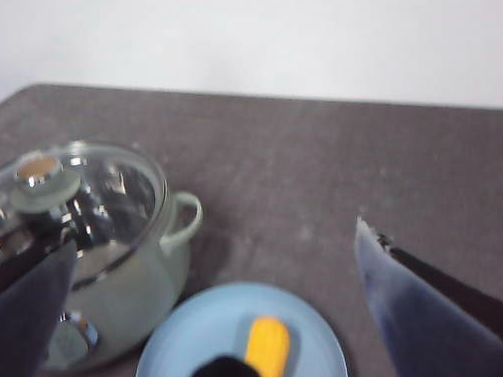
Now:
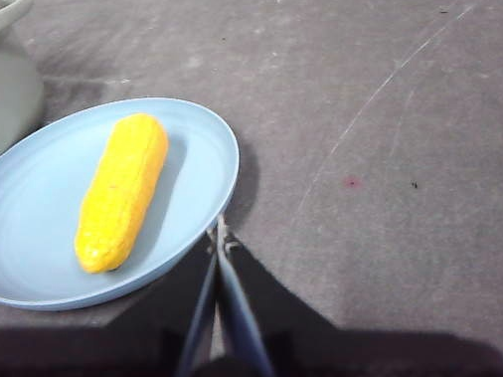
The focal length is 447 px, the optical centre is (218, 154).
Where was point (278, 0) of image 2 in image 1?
[382, 172]
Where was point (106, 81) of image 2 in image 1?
[232, 236]
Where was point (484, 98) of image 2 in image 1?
out of view
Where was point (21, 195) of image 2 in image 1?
[177, 359]
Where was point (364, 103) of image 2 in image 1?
hidden
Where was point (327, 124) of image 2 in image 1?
hidden
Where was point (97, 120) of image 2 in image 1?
[232, 296]
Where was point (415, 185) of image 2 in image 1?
out of view
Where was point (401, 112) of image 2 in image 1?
hidden
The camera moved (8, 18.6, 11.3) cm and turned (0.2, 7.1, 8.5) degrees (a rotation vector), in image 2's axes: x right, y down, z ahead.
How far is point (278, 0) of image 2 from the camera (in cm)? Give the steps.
In image 1: (382, 172)
Lens distortion: small
Without the rotation = (382, 172) rotated by (-0.2, -7.1, -8.5) degrees = (323, 153)
Disparity in y = 153 - 0 = 153 px
Pixels from centre = 153 - 154 = -1 px
Depth = (focal length * move down - pixels from centre * move ahead) / disparity = (447 * 18.6 - (-1) * 11.3) / 153 = (8314.2 - (-11.3)) / 153 = 8325.5 / 153 = 54.4 cm
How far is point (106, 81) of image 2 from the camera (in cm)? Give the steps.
In image 1: (232, 236)
Lens distortion: small
Without the rotation = (232, 236) rotated by (-0.2, -7.1, -8.5) degrees = (189, 239)
Disparity in y = 239 - 81 = 158 px
Pixels from centre = 239 - 154 = 85 px
Depth = (focal length * move down - pixels from centre * move ahead) / disparity = (447 * 18.6 - 85 * 11.3) / 158 = (8314.2 - 960.5) / 158 = 7353.7 / 158 = 46.5 cm
